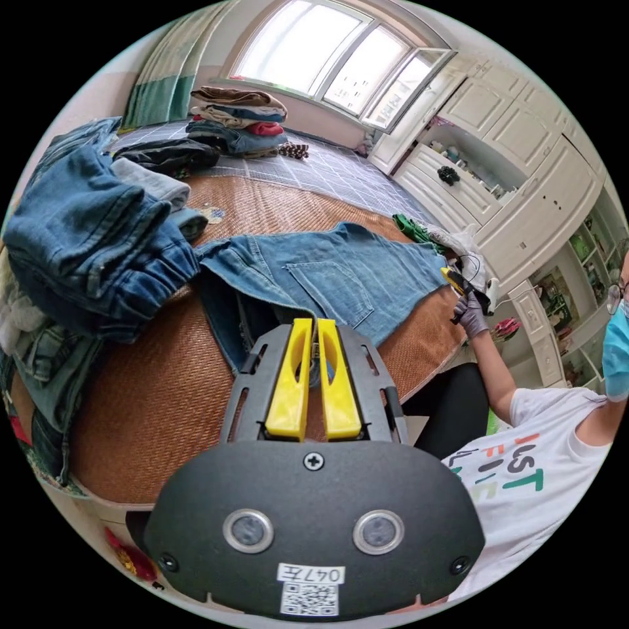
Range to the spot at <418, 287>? 74.9 cm, roughly.
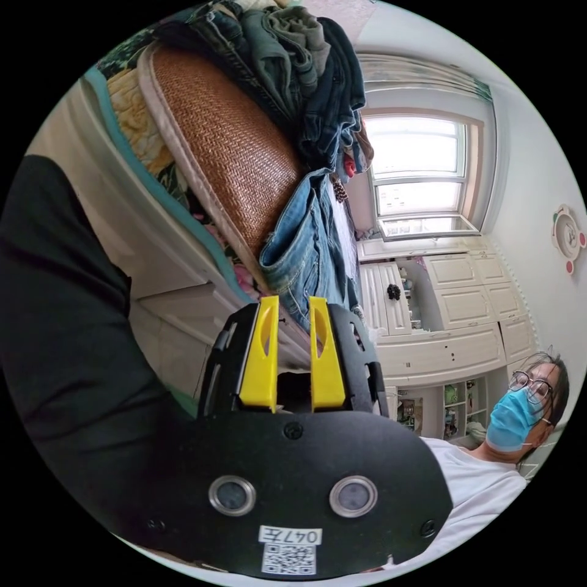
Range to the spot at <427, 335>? 231.4 cm, roughly.
